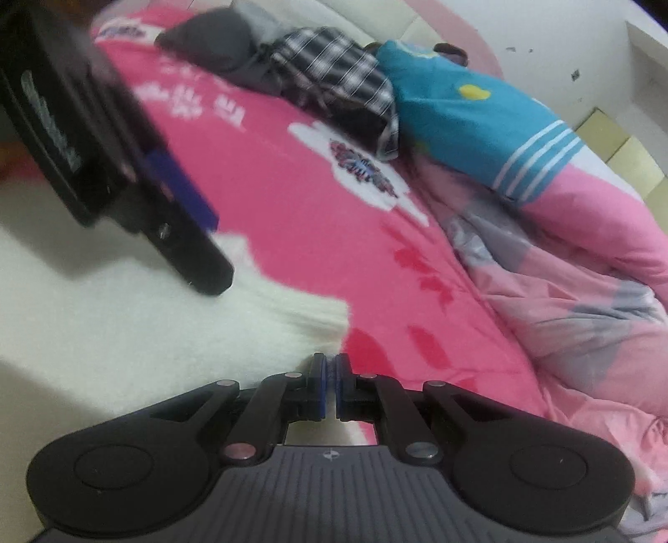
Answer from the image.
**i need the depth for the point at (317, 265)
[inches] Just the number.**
8.9

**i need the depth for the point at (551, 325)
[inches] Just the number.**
13.9

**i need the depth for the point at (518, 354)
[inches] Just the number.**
14.8

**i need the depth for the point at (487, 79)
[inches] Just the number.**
17.9

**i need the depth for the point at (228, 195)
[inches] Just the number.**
8.0

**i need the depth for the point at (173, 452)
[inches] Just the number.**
2.0

